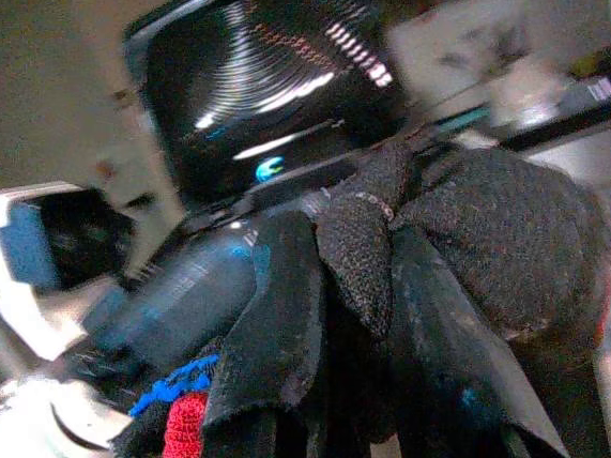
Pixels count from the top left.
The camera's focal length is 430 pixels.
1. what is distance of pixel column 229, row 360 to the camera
0.062 m
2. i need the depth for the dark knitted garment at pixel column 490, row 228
0.096 m
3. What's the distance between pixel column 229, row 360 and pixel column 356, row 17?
0.693 m
